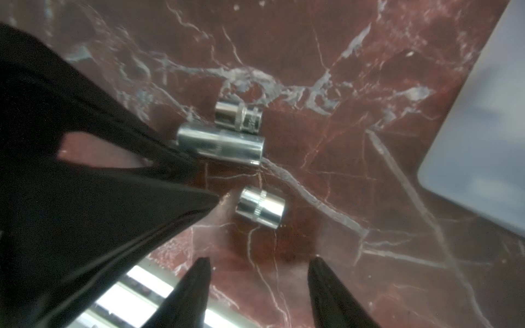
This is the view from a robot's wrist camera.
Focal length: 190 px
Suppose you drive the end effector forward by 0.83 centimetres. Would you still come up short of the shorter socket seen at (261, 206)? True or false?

True.

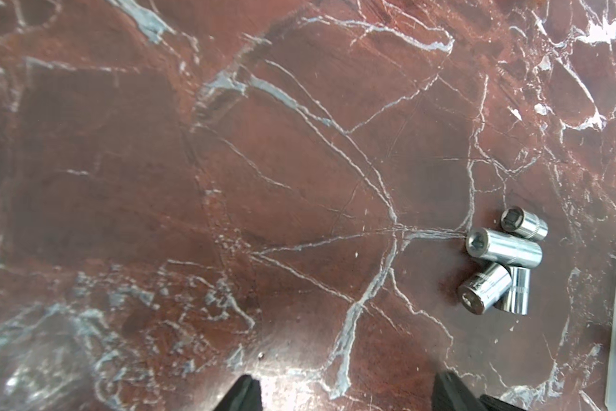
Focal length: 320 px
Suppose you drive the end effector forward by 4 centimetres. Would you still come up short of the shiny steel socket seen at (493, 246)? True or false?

True.

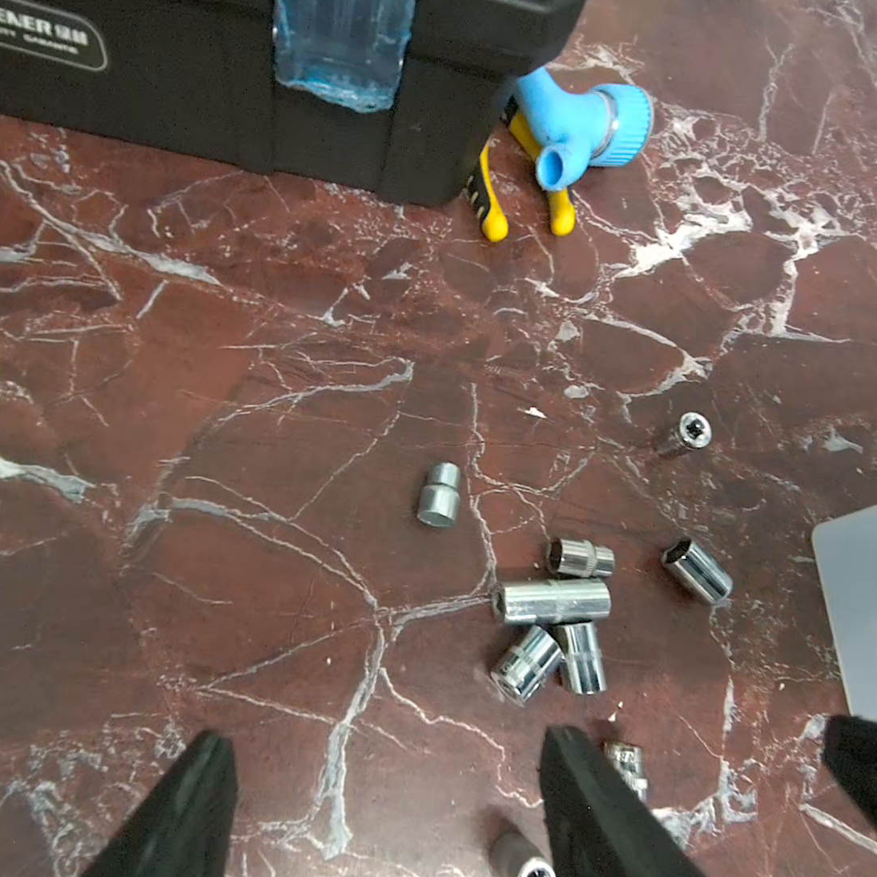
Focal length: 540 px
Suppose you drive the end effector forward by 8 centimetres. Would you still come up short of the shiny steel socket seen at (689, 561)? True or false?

True.

